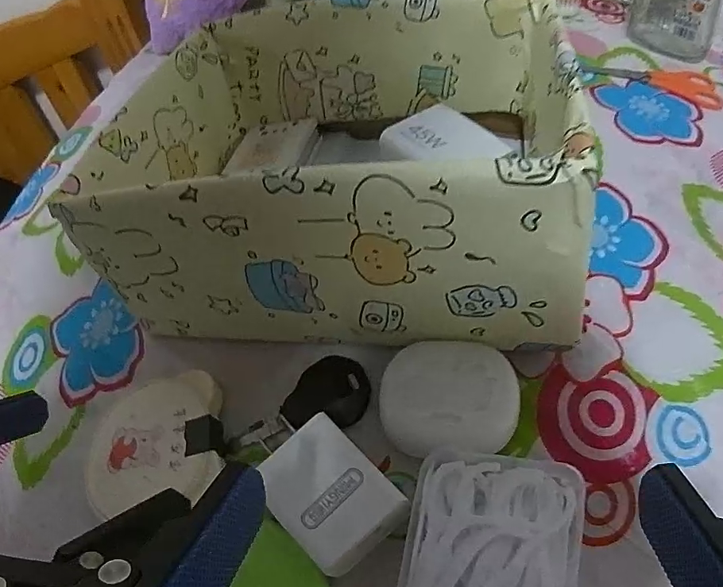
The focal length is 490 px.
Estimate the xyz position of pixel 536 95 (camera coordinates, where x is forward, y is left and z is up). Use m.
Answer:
(0.194, -0.074, 0.089)

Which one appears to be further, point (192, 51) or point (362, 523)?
point (192, 51)

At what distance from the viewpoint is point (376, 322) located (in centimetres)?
18.2

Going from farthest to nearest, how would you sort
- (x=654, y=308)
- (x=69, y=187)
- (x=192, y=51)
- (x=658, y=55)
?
(x=658, y=55)
(x=192, y=51)
(x=654, y=308)
(x=69, y=187)

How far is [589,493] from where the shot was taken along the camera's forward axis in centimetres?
15.6

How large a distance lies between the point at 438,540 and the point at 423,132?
18.6cm

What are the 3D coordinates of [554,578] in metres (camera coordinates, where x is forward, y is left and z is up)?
(0.128, -0.059, -0.092)

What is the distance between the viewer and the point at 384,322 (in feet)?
0.593

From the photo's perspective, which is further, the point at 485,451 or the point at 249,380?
the point at 249,380

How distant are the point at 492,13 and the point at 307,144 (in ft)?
0.404

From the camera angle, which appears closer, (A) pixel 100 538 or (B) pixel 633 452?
(A) pixel 100 538

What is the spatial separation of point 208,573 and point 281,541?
8.7 centimetres

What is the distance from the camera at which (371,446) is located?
0.187 meters

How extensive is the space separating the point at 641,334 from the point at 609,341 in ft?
0.054

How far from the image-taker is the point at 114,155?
0.191m

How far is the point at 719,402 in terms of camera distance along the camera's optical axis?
0.529ft

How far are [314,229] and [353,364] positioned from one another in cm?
7.5

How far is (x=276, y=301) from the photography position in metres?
0.183

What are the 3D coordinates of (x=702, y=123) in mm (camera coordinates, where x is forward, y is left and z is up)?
(266, -231, 127)

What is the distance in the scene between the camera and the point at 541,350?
0.638 ft

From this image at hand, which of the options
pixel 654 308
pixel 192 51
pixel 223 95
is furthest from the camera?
pixel 223 95

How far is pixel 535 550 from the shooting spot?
13.4 cm

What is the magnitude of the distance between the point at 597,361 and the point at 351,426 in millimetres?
106
